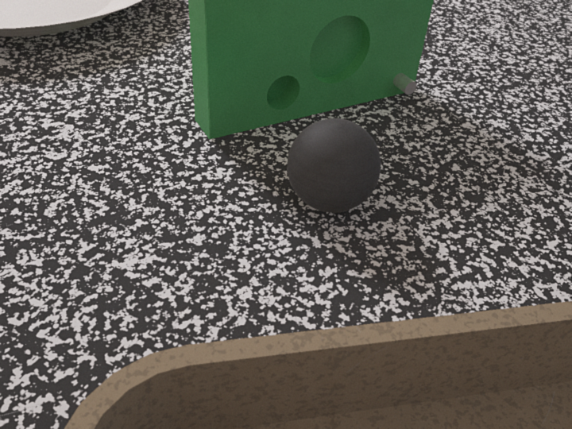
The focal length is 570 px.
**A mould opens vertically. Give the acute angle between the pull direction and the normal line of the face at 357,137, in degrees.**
25

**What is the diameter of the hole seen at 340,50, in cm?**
3.9

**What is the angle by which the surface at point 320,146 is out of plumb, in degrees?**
53

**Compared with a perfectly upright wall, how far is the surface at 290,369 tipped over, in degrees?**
0

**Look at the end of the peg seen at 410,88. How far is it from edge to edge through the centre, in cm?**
0.9

